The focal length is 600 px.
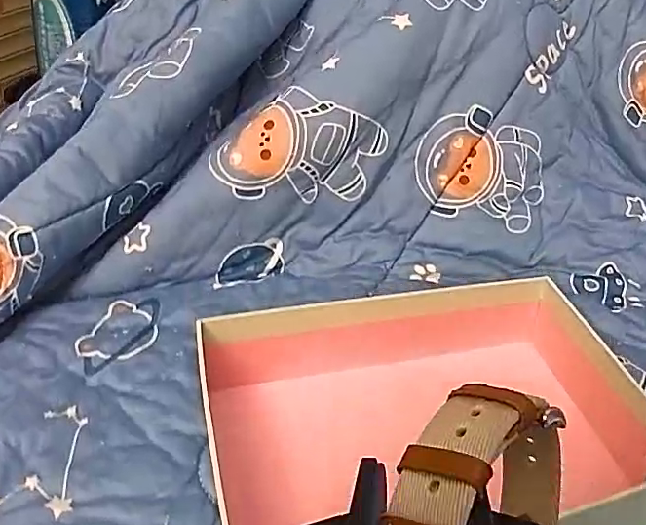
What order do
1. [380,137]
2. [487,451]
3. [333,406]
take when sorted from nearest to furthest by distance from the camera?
1. [487,451]
2. [333,406]
3. [380,137]

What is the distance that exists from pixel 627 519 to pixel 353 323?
169 mm

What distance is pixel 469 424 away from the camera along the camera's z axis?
0.10m

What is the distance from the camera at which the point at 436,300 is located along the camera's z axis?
12.50 inches

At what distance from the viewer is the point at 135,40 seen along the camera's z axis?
0.45m

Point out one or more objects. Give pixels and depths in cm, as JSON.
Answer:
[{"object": "watch", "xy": [475, 442], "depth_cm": 10.2}, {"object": "blue quilt", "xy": [55, 207], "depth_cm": 33.4}, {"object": "open box", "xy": [606, 508], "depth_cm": 20.0}]

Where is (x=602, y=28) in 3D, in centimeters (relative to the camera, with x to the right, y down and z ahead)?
(22.1, -19.9, 42.7)

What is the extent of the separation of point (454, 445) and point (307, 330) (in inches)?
8.21

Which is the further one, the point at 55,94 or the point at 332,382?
the point at 55,94

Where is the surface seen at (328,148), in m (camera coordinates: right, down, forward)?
(0.003, -0.074, 0.385)

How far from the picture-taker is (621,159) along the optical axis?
18.17 inches

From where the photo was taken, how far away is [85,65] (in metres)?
0.44

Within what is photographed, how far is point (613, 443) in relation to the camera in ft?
0.89

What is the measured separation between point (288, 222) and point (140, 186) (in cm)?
10.3

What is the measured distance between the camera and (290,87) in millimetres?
394

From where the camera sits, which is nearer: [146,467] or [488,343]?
[146,467]

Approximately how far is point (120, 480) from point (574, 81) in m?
0.42

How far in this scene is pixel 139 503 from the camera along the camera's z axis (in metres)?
0.25
